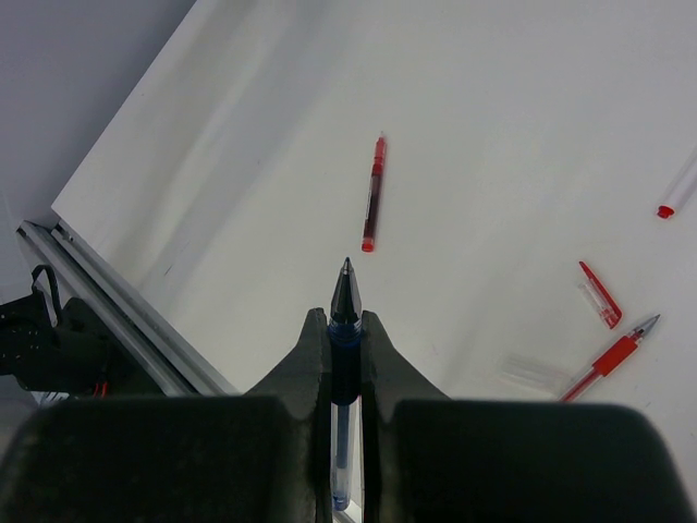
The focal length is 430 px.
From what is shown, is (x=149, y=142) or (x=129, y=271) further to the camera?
(x=149, y=142)

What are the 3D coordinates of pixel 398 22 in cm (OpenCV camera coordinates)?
(4.9, -26.3, 45.6)

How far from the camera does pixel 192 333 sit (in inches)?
17.05

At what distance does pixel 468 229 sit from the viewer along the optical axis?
13.81 inches

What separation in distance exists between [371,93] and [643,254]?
289mm

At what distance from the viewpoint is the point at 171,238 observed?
489mm

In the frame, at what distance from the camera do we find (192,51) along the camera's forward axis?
59.1 cm

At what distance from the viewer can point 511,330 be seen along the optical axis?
0.314 metres

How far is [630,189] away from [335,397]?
0.302 metres

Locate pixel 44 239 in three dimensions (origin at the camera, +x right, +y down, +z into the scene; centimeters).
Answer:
(-43.9, -3.9, 60.0)

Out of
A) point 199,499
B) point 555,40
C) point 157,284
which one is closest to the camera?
point 199,499

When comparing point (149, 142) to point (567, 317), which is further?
point (149, 142)

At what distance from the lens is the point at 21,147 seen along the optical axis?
58.3 centimetres

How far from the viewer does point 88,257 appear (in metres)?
0.559

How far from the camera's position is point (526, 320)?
31.1 centimetres

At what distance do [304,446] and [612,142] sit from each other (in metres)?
0.361

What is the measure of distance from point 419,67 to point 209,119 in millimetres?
267

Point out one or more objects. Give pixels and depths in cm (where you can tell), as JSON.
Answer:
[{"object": "blue pen", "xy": [345, 296], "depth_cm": 10.7}, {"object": "red pen", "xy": [374, 196], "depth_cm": 39.1}, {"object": "red cap", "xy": [600, 295], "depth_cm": 29.6}, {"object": "red-gripped clear pen", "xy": [610, 359]}]
